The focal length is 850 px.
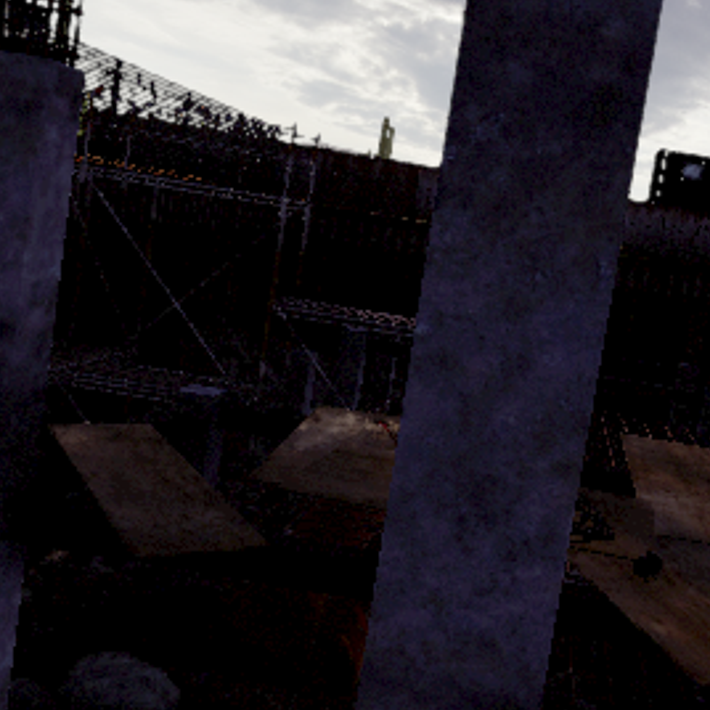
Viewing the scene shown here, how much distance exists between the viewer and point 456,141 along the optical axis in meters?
2.64

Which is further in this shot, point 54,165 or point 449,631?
point 54,165

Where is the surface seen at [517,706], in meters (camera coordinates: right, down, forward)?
(0.55, 1.16, 2.82)

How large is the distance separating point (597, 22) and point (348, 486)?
8.24 m

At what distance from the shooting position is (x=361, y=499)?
388 inches

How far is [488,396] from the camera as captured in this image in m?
2.72

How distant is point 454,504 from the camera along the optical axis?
9.14ft

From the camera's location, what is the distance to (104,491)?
954 centimetres

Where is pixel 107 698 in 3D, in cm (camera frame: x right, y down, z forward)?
(-290, 423, 1174)

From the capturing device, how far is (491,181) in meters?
2.63

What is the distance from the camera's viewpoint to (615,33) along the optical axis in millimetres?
2478

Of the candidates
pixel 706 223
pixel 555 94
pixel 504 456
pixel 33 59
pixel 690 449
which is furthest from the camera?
pixel 706 223

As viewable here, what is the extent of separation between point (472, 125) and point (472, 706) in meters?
1.90

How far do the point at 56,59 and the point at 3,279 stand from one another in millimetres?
2163

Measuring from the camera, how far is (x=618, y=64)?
2.49m

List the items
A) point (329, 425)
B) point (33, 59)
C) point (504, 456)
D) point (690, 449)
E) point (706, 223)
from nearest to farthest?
point (504, 456)
point (33, 59)
point (329, 425)
point (690, 449)
point (706, 223)

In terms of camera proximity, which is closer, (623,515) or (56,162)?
(56,162)

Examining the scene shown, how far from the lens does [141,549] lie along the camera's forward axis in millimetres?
8154

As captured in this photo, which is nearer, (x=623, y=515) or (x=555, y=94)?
(x=555, y=94)

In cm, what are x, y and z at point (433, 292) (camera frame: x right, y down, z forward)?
(26, -20, 272)

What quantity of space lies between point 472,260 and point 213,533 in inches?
256

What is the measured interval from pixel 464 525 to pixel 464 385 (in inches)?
18.2

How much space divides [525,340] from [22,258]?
273 inches
